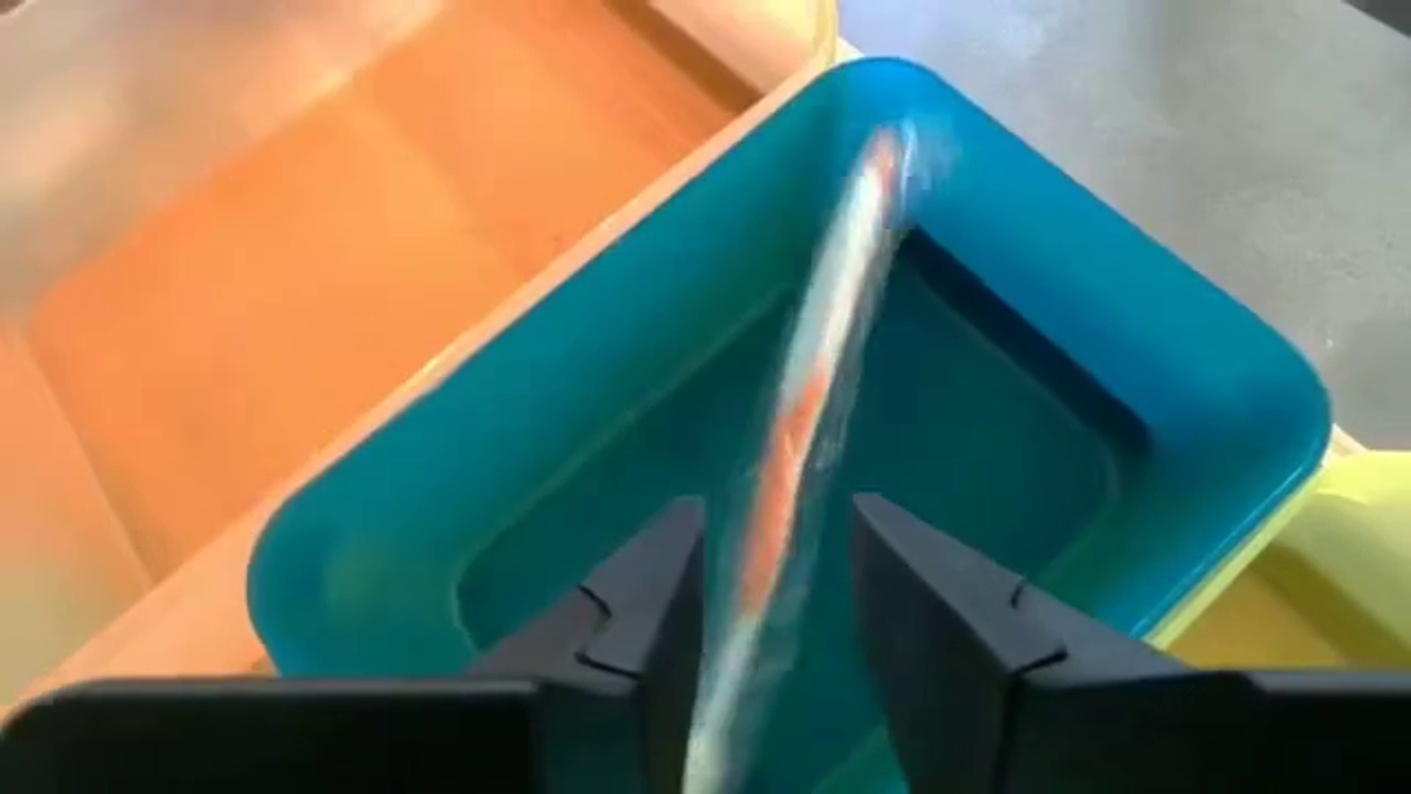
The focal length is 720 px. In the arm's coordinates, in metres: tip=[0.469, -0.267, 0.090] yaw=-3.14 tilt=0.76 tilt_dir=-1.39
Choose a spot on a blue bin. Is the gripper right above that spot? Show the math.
Blue bin: pixel (1147, 378)
Spot straight below the gripper: (815, 591)
Offset right in the image ≈ 0.082 m
Offset up in the image ≈ 0.044 m
Image right, in the arm's axes = (cos(yaw), sin(yaw)) = (cos(-3.14), sin(-3.14)) = (-1.000, -0.002)
Image up, in the arm's axes = (-sin(yaw), cos(yaw)) = (0.002, -1.000)
Move = offset right × image right + offset up × image up = 0.082 × (-1.000, -0.002) + 0.044 × (0.002, -1.000) = (-0.082, -0.044) m
Target = tip + move = (0.469, -0.267) + (-0.082, -0.044) = (0.387, -0.311) m
Length of the move = √((-0.082)² + (-0.044)²) = 0.093 m
Lined up (within 0.02 m)? 0.093 ≥ 0.02, so no
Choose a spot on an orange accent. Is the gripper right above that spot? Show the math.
Orange accent: pixel (779, 486)
Spot straight below the gripper: (815, 591)
Offset right in the image ≈ -0.006 m
Offset up in the image ≈ 0.020 m
Image right, in the arm's axes = (cos(yaw), sin(yaw)) = (cos(-3.14), sin(-3.14)) = (-1.000, -0.002)
Image up, in the arm's axes = (-sin(yaw), cos(yaw)) = (0.002, -1.000)
Move = offset right × image right + offset up × image up = -0.006 × (-1.000, -0.002) + 0.020 × (0.002, -1.000) = (0.006, -0.020) m
Target = tip + move = (0.469, -0.267) + (0.006, -0.020) = (0.475, -0.287) m
Length of the move = √(0.006² + (-0.020)²) = 0.021 m
Lined up (within 0.02 m)? 0.021 ≥ 0.02, so no
